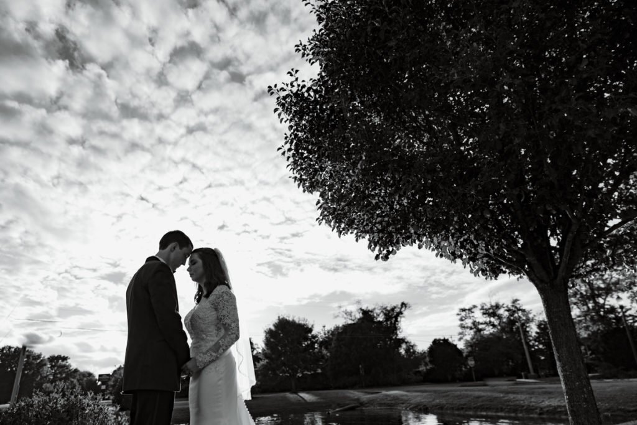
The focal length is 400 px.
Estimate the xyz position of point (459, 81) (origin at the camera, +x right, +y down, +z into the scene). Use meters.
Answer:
(2.44, -2.27, 6.85)

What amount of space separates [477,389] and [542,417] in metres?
14.5

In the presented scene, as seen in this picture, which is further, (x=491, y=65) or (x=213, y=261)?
(x=491, y=65)

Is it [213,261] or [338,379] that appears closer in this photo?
[213,261]

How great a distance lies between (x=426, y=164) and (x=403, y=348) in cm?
7368

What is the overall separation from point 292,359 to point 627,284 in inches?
1975

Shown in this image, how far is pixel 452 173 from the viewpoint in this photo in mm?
8445

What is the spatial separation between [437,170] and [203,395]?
6.22 meters

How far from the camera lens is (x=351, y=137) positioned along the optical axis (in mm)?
9227

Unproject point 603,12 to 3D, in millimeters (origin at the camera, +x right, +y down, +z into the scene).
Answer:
(5571, -3901, 7727)

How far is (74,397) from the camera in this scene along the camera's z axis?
1194 cm

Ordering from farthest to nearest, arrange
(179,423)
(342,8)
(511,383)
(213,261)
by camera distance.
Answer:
(511,383) → (179,423) → (342,8) → (213,261)

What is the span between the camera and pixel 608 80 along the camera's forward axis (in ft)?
27.1

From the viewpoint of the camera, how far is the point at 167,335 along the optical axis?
4.27 meters

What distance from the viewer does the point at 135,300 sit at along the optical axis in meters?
4.39

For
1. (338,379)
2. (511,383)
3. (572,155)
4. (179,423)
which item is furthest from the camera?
(338,379)

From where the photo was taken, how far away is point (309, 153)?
10.6 m

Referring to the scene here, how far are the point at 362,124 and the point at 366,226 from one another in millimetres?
2683

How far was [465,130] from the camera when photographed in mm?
8953

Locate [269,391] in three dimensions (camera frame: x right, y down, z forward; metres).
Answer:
(-7.91, 28.55, 63.25)

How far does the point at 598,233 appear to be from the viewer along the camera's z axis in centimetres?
917

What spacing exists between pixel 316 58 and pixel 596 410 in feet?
33.6

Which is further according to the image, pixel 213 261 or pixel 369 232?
pixel 369 232
